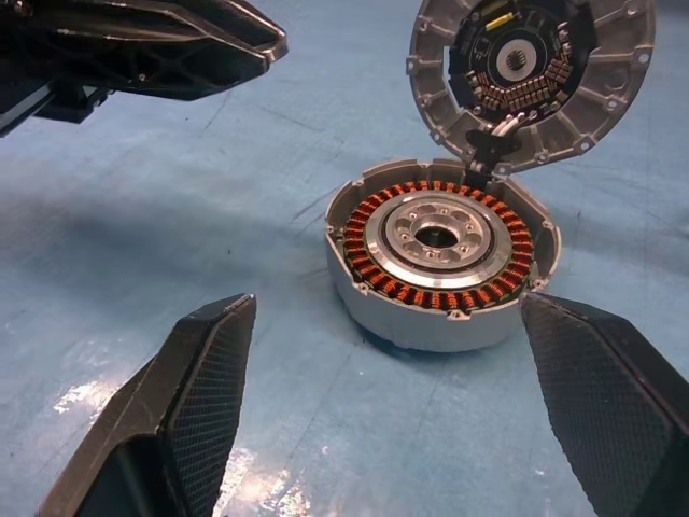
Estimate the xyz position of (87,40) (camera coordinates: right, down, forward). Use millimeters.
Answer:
(-74, -65, 122)

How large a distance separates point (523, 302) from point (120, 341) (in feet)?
0.52

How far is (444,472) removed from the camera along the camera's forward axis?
14.0 centimetres

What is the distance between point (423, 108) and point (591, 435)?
160 mm

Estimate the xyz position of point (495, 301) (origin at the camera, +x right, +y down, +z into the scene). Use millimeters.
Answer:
(57, 15, 157)

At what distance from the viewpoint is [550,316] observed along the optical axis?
91 millimetres

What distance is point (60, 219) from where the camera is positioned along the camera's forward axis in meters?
0.23

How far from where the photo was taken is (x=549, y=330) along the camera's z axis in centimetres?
9.1

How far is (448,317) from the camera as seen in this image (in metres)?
0.14

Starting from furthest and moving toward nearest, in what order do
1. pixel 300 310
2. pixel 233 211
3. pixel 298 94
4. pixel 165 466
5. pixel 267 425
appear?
pixel 298 94
pixel 233 211
pixel 300 310
pixel 267 425
pixel 165 466

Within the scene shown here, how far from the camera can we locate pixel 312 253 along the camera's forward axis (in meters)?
0.21

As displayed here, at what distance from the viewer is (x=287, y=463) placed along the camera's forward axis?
0.14m

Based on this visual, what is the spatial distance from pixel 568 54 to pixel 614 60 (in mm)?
17

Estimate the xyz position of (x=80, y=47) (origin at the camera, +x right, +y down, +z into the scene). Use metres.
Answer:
(-0.077, -0.063, 0.124)

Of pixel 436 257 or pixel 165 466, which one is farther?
pixel 436 257

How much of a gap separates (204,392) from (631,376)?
6.8cm

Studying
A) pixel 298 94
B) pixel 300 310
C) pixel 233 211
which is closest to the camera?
pixel 300 310

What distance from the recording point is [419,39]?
185 mm

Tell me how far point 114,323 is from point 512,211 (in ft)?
0.59

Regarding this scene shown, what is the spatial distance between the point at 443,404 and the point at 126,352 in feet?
0.42

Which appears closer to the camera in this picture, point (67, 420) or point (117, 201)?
point (67, 420)

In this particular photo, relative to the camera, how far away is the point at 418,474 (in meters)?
0.14

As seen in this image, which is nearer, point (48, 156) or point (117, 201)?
point (117, 201)
